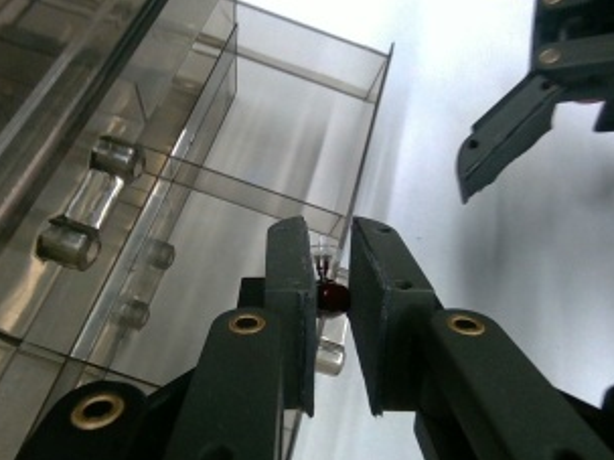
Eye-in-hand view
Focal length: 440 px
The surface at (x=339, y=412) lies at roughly 0.176 m from the camera.
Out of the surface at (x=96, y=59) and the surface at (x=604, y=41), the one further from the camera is the surface at (x=604, y=41).
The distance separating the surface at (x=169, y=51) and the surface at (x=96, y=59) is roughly 0.036 m.
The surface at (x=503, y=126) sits 0.136 m from the camera.
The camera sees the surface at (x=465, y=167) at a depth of 0.139 m.
